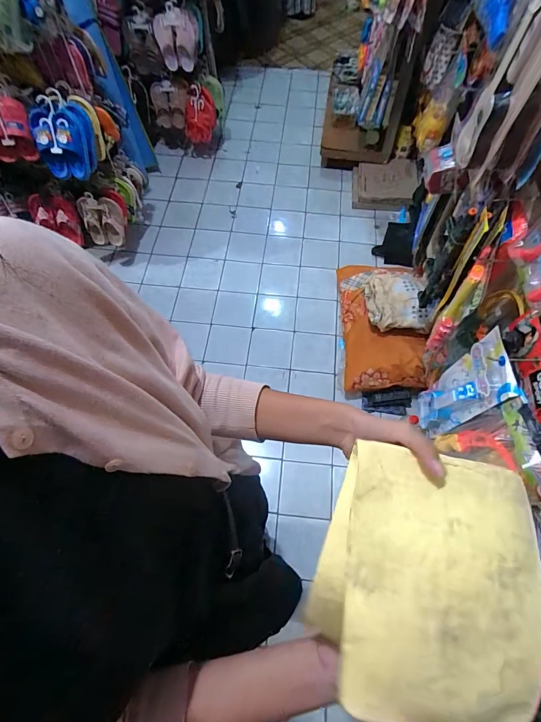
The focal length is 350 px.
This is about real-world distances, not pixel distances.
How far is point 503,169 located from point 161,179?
5.689 ft

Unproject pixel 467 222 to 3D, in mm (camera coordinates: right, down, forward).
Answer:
(528, -370, 937)

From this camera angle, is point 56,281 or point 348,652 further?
point 348,652

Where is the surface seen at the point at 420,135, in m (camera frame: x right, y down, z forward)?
(0.599, -0.903, 1.398)

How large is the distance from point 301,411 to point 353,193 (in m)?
1.87

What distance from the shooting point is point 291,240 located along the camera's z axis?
187.9cm

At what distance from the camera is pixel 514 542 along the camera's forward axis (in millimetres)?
285

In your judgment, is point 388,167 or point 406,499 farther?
point 388,167

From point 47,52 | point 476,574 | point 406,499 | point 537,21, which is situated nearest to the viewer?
point 476,574

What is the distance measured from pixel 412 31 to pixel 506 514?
1.82m

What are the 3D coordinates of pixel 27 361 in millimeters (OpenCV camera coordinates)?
(-134, 0, 193)

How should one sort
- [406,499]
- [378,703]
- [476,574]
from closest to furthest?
[378,703] → [476,574] → [406,499]

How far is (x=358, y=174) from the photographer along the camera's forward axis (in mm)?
1985

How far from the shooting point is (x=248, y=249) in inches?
72.74

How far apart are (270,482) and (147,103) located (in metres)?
2.00

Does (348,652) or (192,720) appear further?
(192,720)

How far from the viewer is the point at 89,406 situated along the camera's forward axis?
0.22 metres

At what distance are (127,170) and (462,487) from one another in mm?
1789

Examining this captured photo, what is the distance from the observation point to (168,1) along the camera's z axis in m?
1.48

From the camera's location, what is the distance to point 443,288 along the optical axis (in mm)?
1072

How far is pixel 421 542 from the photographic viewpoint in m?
0.29

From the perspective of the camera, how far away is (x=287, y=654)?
0.34 meters

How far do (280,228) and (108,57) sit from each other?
100.3 cm
